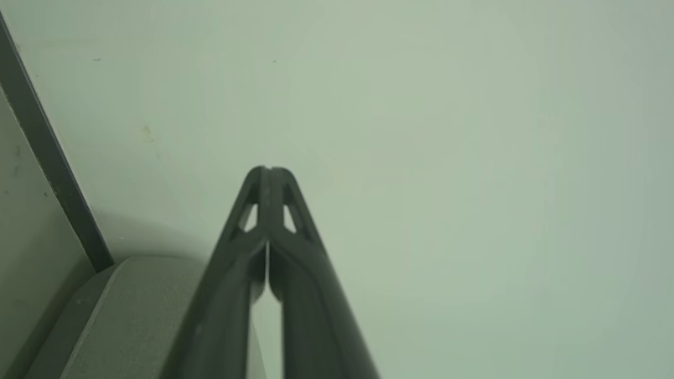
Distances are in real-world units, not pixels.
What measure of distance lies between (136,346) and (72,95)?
0.385 metres

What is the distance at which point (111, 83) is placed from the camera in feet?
1.736

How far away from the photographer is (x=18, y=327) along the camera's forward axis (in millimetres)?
586

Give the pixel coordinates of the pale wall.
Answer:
(481, 56)

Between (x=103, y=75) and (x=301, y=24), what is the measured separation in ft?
0.981

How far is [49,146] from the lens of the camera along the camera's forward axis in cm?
58.1

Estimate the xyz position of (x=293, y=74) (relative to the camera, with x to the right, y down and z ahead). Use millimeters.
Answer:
(-51, -138, 479)

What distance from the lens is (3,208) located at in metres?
0.566

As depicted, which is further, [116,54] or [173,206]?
[173,206]

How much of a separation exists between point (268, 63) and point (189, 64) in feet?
0.367

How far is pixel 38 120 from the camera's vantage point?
1.816 ft

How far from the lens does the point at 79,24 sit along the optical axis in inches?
18.90

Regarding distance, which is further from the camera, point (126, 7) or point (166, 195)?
point (166, 195)

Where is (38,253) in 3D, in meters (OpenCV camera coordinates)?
(-0.523, 0.117, 0.644)

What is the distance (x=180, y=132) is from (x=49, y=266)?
389mm

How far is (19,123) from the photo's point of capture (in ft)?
1.818

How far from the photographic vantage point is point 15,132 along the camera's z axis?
0.558 meters
